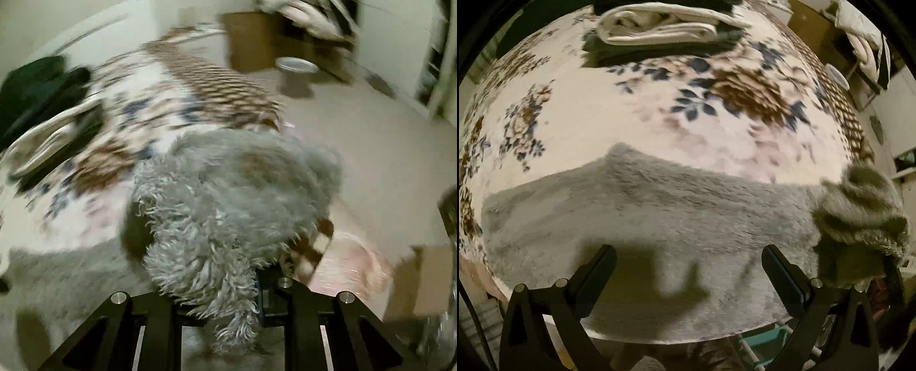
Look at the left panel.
The estimated depth of the round grey bin at (294, 72) from the camera is 1153 millimeters.
The point at (376, 173) appears at a camera distance of 776 millimeters.
Measured from the camera, the point at (287, 220) is 135 millimeters away.
Between the point at (233, 215) and the cardboard box at (252, 39), the one lying at greater depth is the cardboard box at (252, 39).
The range from the camera to the point at (139, 193) is 133 millimeters.
